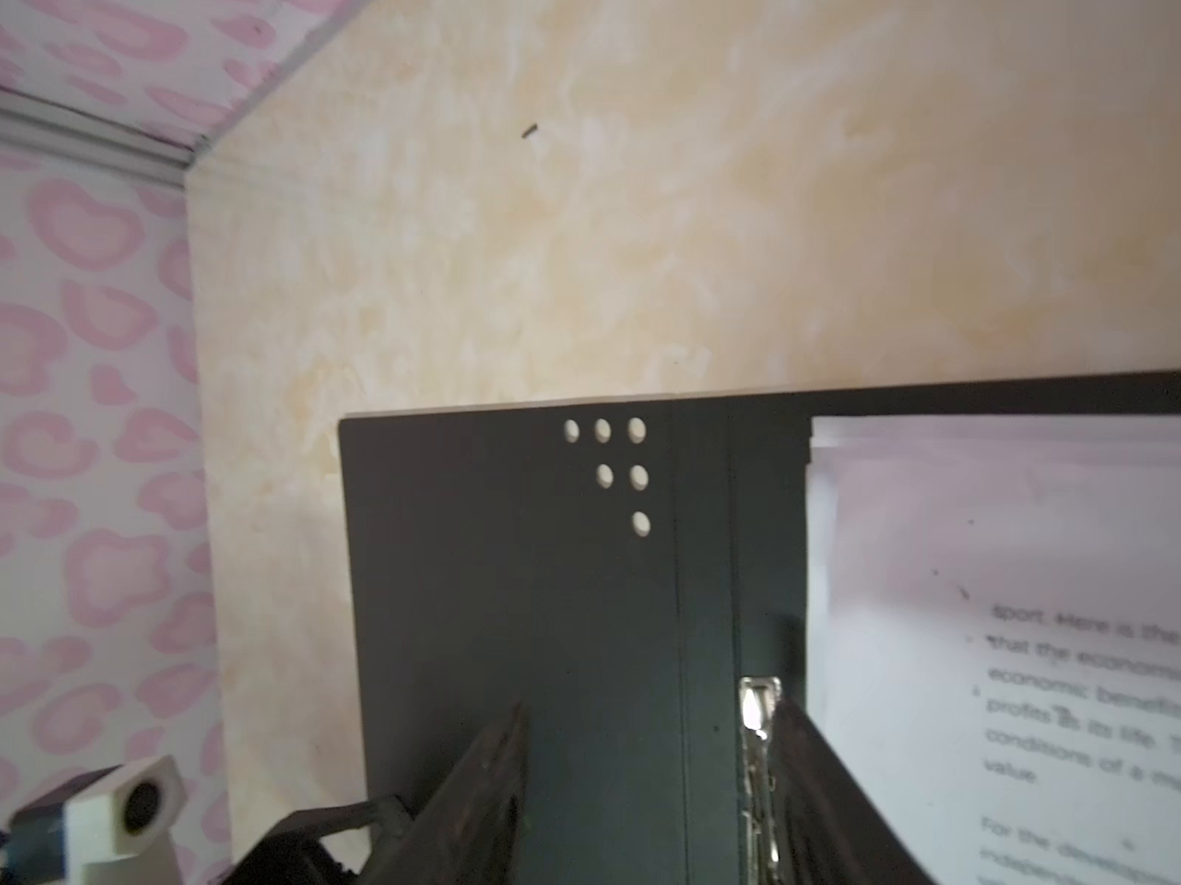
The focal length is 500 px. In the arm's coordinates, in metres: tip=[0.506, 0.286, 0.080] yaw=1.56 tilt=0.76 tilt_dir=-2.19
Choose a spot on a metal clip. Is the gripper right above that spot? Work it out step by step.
Metal clip: pixel (760, 689)
Where the gripper would land: (768, 621)
Error right in the picture ≈ -0.002 m
Error up in the picture ≈ -0.020 m
Picture right, in the arm's axes = (cos(yaw), sin(yaw)) = (cos(1.56), sin(1.56)) = (0.011, 1.000)
Picture up, in the arm's axes = (-sin(yaw), cos(yaw)) = (-1.000, 0.011)
Move = error right · picture right + error up · picture up = -0.002 · (0.011, 1.000) + (-0.020) · (-1.000, 0.011) = (0.020, -0.002) m
New position = tip + move = (0.506, 0.286) + (0.020, -0.002) = (0.526, 0.284) m
Length of the move = √(0.020² + (-0.002)²) = 0.02010 m
Lined up (within 0.02 m)? 0.02010 ≥ 0.02, so no
